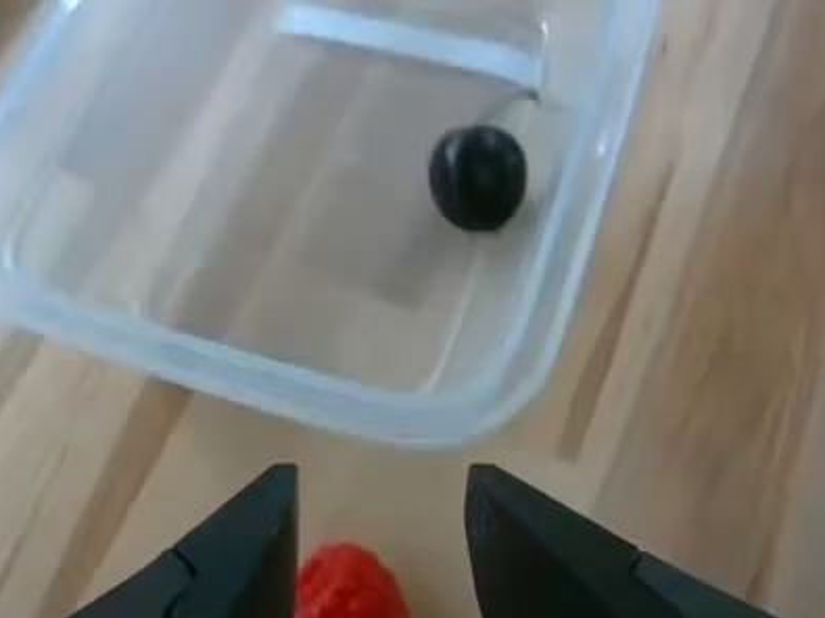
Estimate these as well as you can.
to reach the red berry the gripper should move how much each direction in its frame
[mm] Tell me briefly.
That's 7 mm left, 30 mm down and 11 mm forward.

Along the approach axis only, how far from the fingertips to the tupperware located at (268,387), in mm? Tell me briefly.
Roughly 58 mm ahead of the tips.

side-to-side offset of the tupperware from fingertips
[mm] Tell me briefly.
26 mm left to line up with the tupperware.

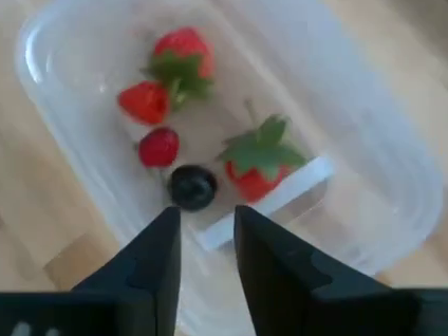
Along the approach axis only, how far from the fingertips to the dark berry located at (193,186), in mm? Tell me briefly.
Roughly 73 mm ahead of the tips.

side-to-side offset of the dark berry located at (193,186) from fingertips
[mm] Reply in plain English.
2 mm left to line up with the dark berry located at (193,186).

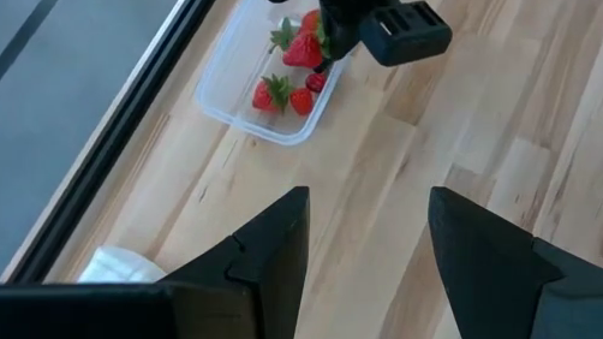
Along the approach axis only, how far from the fingertips to the tupperware located at (269,100), in mm? Tell me briefly.
Roughly 299 mm ahead of the tips.

side-to-side offset of the tupperware located at (269,100) from fingertips
[mm] Reply in plain English.
86 mm left to line up with the tupperware located at (269,100).

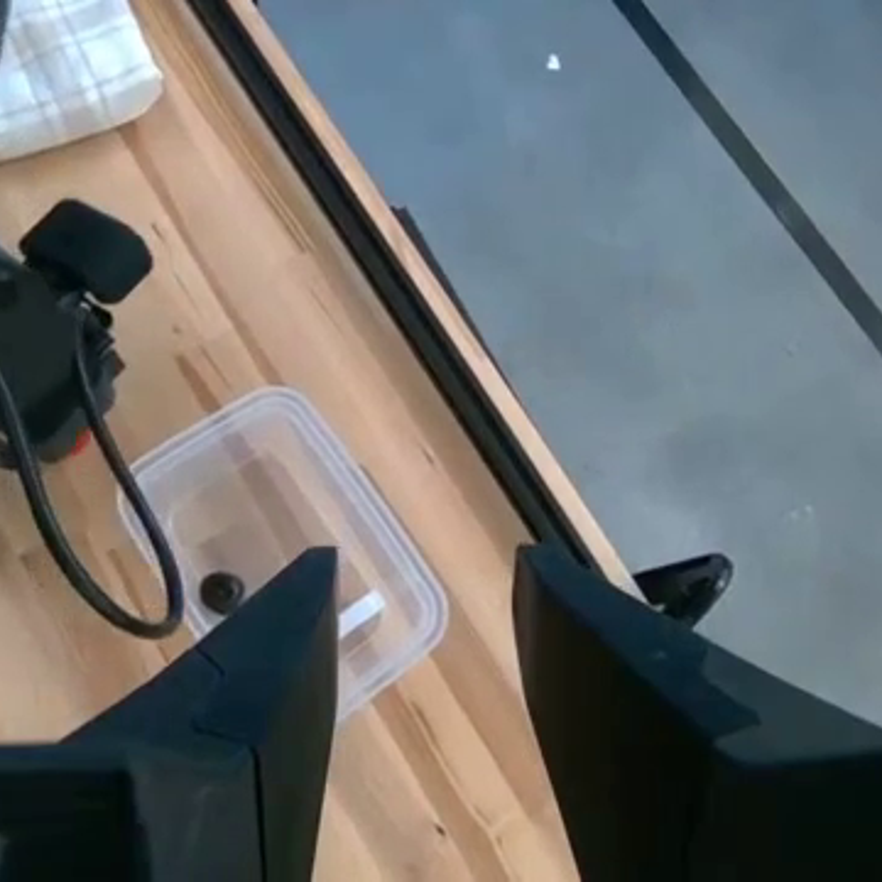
Along the approach axis only, how far from the fingertips to the tupperware, in mm? Tell me briefly.
Roughly 342 mm ahead of the tips.

side-to-side offset of the tupperware from fingertips
[mm] Tell me briefly.
63 mm left to line up with the tupperware.

